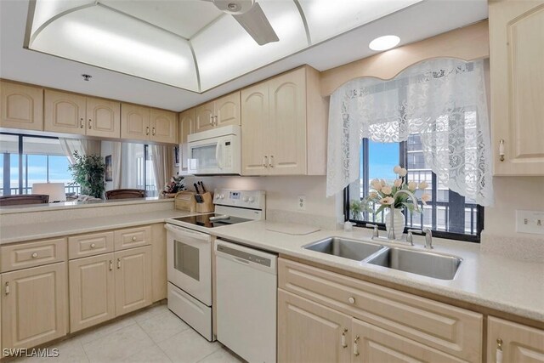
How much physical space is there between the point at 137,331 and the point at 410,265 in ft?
7.20

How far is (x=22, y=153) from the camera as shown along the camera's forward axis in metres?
5.69

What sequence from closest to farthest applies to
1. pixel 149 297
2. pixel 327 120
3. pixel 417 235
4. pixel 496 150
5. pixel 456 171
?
pixel 496 150
pixel 456 171
pixel 417 235
pixel 327 120
pixel 149 297

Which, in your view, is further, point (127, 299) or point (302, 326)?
point (127, 299)

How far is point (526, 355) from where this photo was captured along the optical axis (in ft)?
2.84

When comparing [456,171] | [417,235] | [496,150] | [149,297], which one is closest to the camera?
[496,150]

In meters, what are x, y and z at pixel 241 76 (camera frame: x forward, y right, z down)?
(2.07, -0.25, -0.86)

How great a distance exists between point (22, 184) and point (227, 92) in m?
6.27

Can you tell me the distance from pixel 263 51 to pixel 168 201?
7.21 feet

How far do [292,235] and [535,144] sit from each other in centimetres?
136

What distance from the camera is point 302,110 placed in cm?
186

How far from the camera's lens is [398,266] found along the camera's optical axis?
1572 millimetres

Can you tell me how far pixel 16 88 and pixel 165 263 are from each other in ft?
6.44

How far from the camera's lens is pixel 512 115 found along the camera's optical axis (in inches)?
44.3

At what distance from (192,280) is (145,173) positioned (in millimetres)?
4577

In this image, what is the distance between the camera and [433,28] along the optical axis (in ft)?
4.62

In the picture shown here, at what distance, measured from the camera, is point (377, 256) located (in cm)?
147

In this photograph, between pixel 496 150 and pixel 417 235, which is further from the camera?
pixel 417 235

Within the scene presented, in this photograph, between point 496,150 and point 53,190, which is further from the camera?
point 53,190

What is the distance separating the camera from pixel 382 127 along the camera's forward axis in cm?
169

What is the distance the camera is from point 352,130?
1.85m

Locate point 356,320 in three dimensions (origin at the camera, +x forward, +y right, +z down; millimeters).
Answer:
(1227, 414, 682)

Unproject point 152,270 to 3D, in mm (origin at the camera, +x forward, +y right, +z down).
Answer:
(2418, -1151, 860)
